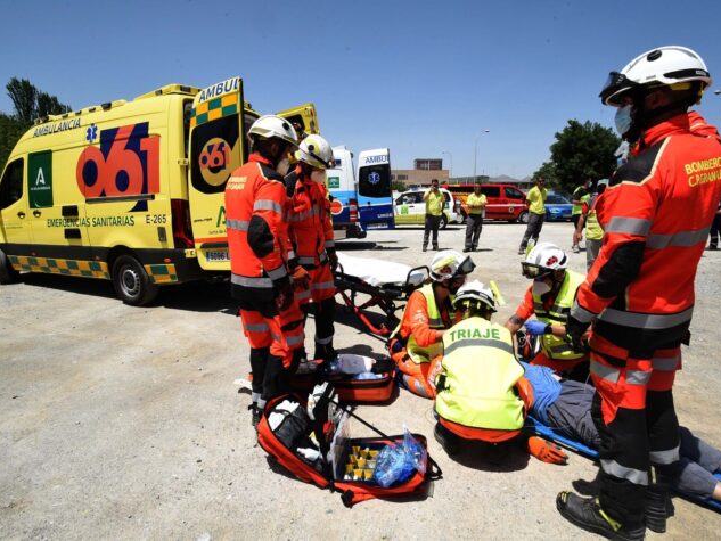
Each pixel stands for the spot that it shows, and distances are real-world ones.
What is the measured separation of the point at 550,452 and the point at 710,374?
2.37 metres

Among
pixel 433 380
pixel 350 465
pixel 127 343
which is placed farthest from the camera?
pixel 127 343

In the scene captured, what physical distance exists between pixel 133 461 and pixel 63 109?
6448 cm

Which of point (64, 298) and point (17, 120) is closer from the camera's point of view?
point (64, 298)

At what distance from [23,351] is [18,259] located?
383 cm

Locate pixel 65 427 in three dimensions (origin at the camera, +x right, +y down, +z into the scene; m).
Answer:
(-2.28, 1.21, 2.99)

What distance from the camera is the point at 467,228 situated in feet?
35.8

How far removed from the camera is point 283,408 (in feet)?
8.33

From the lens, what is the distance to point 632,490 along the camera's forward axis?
6.03ft

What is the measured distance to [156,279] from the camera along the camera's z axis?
5.54 m

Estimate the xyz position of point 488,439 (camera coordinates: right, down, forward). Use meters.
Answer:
(0.76, 1.00, 2.34)

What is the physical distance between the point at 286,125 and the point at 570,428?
290 centimetres

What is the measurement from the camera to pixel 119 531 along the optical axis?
2.03m

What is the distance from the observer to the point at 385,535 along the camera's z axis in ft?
6.55

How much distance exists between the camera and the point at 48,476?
2450mm

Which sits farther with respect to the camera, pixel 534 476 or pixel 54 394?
pixel 54 394

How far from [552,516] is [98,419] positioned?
3.28 metres

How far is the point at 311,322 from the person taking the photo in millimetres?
5523

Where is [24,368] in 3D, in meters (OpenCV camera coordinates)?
(-3.50, 1.02, 4.03)

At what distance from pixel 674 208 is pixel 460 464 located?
188cm

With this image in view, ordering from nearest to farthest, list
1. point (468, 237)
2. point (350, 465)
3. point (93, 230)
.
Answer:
point (350, 465) < point (93, 230) < point (468, 237)

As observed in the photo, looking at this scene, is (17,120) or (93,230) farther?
(17,120)

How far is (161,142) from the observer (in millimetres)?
5115
